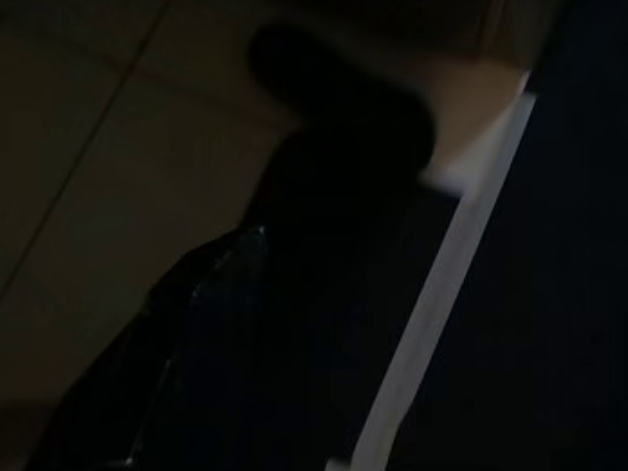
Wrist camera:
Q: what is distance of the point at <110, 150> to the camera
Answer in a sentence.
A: From the viewpoint of this photo, the point at <110, 150> is 71.2 cm away.
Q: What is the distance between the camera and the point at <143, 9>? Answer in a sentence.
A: The point at <143, 9> sits 74.1 cm from the camera.
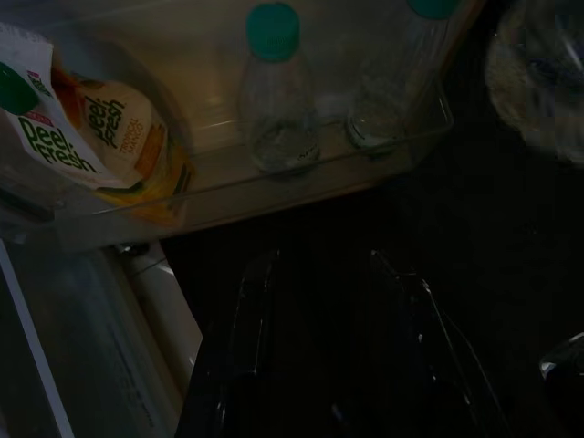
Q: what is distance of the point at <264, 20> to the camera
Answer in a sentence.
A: From the viewpoint of this photo, the point at <264, 20> is 20.5 cm away.
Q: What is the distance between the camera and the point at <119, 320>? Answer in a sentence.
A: The point at <119, 320> sits 57.3 cm from the camera.
